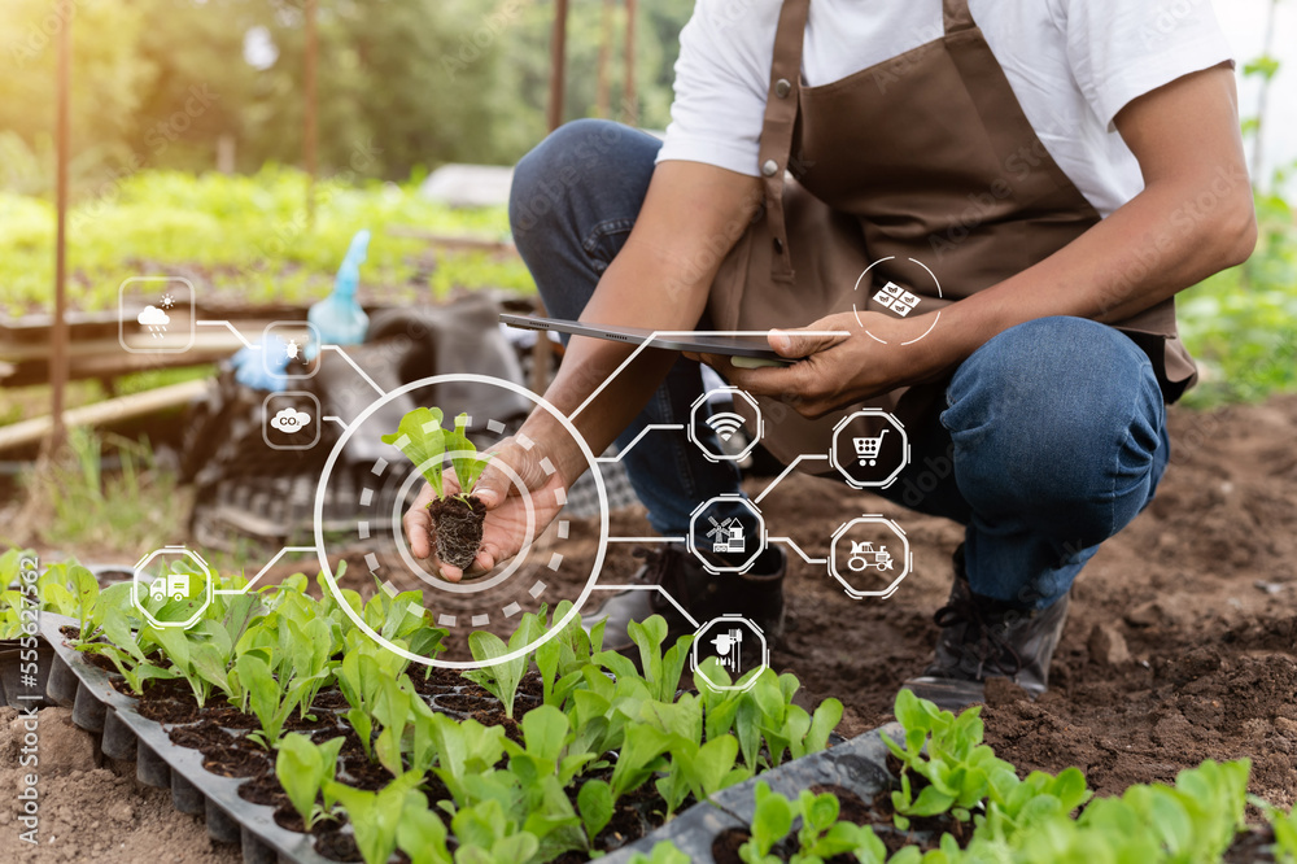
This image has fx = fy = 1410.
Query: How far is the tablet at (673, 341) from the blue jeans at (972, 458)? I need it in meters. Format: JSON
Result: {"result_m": 0.28}
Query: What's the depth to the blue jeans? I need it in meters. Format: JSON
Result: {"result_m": 1.15}
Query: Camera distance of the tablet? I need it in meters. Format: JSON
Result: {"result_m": 1.05}
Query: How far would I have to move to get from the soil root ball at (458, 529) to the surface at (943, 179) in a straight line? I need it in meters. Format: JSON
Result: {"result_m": 0.54}
